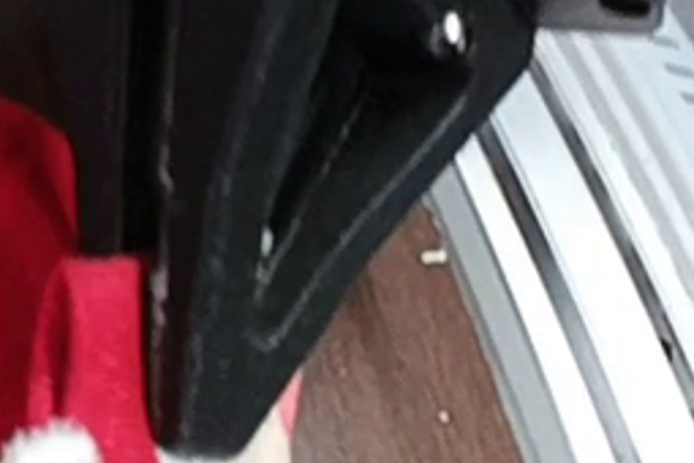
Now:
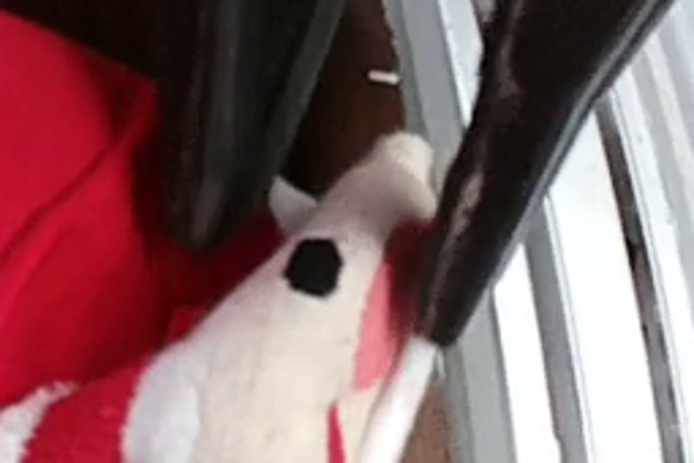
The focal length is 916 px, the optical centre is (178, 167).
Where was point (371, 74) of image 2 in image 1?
[425, 255]
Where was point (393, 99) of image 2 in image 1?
[445, 277]
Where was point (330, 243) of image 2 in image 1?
moved
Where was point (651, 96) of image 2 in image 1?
[654, 202]
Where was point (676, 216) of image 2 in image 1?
out of view
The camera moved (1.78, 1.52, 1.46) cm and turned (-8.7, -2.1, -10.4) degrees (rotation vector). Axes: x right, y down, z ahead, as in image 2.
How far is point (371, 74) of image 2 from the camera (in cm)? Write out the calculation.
Same point in image 1: (425, 255)
Lens distortion: too large to triangulate
Depth ~ 15.2 cm
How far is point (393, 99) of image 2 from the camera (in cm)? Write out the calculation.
Same point in image 1: (445, 277)
Lens distortion: too large to triangulate
Depth ~ 15.2 cm
